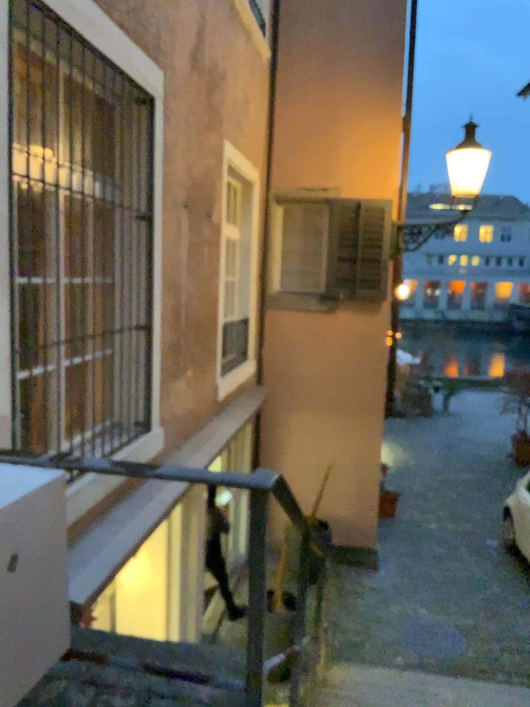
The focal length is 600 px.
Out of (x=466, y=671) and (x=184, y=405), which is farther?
(x=184, y=405)

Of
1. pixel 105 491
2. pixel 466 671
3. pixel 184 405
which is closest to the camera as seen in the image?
pixel 105 491

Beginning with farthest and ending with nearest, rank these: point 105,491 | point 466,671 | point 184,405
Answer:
point 184,405 → point 466,671 → point 105,491

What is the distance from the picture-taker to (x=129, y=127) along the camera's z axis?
3.45 meters

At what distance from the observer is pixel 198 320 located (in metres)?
4.96

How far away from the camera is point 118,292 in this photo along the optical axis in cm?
341

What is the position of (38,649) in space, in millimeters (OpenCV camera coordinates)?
(-446, 600, 1180)

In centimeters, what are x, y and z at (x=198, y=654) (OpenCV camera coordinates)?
(-22, 105, 202)

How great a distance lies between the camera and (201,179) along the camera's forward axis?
15.8 ft

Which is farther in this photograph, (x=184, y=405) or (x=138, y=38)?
(x=184, y=405)

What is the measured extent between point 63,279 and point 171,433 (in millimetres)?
1894

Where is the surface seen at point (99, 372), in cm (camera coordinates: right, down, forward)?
(-89, 15, 322)

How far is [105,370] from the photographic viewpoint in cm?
327

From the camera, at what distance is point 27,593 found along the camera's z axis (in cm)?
112

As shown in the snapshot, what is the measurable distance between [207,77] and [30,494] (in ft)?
14.1

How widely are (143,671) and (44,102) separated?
2226mm

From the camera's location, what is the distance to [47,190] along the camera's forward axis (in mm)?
2537

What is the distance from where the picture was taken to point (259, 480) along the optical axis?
118 centimetres

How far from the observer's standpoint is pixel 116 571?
2.81 meters

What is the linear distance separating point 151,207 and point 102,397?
1.30 metres

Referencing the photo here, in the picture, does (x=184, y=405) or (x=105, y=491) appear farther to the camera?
(x=184, y=405)

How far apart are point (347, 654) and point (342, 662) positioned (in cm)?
10

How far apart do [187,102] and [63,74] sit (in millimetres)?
1832
